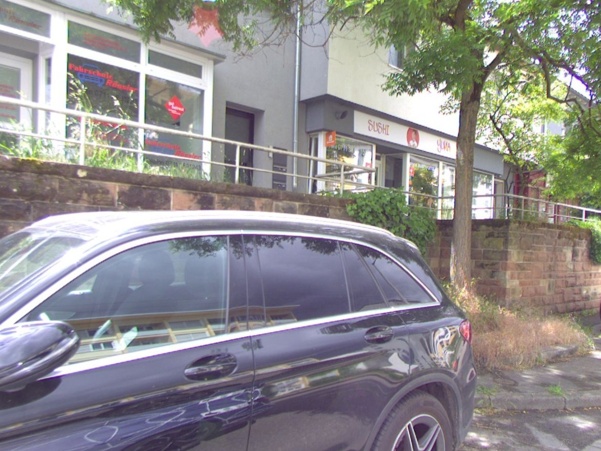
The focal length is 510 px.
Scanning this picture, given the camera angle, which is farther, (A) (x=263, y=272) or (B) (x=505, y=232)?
(B) (x=505, y=232)

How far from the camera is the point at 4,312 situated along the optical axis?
9.21ft

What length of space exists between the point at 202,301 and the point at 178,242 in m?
1.64

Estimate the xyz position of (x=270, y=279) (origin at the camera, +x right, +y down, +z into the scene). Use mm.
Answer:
(-133, 230, 2250)

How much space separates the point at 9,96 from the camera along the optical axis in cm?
392

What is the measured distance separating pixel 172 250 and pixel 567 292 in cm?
1048

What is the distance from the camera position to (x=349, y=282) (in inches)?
103

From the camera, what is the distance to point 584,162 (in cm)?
530

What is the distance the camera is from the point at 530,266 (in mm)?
9439

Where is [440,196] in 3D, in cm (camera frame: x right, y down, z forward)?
(278, -56, 1017)

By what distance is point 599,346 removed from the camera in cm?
731

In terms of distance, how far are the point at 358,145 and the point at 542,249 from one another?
536 cm

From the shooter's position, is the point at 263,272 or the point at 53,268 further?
the point at 263,272

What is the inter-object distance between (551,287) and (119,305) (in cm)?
909

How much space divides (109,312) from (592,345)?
22.5 ft

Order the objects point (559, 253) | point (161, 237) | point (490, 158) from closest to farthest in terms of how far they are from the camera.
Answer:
point (161, 237) < point (559, 253) < point (490, 158)

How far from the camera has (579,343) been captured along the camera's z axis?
6954 mm

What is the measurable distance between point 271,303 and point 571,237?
9.28 m

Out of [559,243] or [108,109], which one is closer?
[108,109]

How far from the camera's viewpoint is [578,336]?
713 centimetres

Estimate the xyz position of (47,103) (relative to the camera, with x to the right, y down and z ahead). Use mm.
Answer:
(-2037, -938, 4130)

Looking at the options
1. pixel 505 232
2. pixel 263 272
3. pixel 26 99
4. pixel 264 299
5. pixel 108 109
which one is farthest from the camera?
pixel 505 232

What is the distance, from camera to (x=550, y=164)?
10.3m
